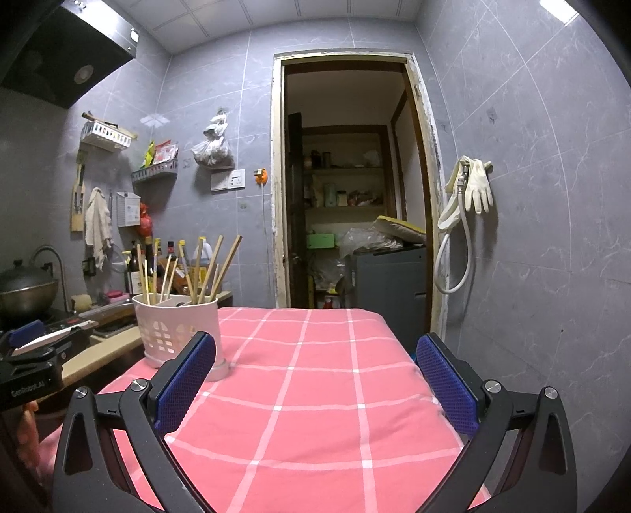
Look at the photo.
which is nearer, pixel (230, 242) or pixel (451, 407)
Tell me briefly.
In the comparison between pixel (230, 242) and pixel (451, 407), the closer to the camera is pixel (451, 407).

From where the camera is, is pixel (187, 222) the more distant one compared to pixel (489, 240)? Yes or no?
Yes

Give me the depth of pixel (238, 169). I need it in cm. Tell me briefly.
The estimated depth of pixel (238, 169) from the camera is 100.2 cm.

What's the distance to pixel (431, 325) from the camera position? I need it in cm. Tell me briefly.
Pixel (431, 325) has a depth from the camera of 104.1 cm.

